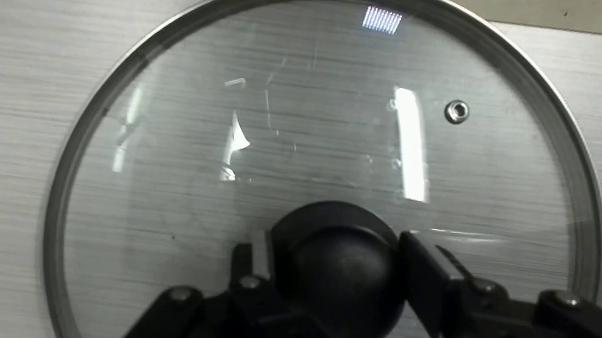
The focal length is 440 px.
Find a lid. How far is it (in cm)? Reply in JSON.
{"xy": [297, 98], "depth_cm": 19.9}
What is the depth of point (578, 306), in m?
0.114
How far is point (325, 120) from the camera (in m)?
0.200
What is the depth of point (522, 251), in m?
0.204
